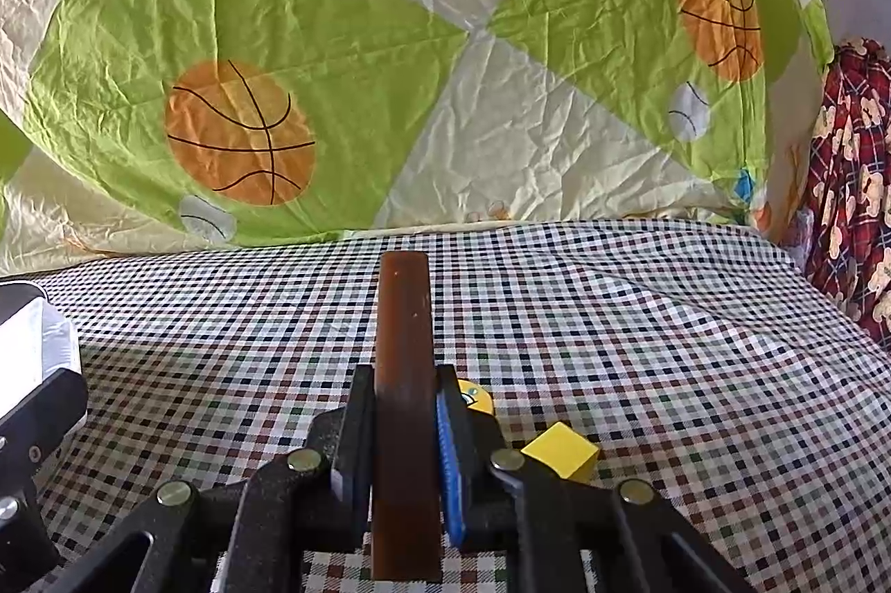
Q1. With the small yellow cube at pixel (566,451) as the destination, does the brown bar travel closer to the camera or farther from the camera?
A1. farther

Q2. Would a person carrying the small yellow cube at pixel (566,451) over to the brown bar have to move it toward the right or the left side of the photo?
A2. left

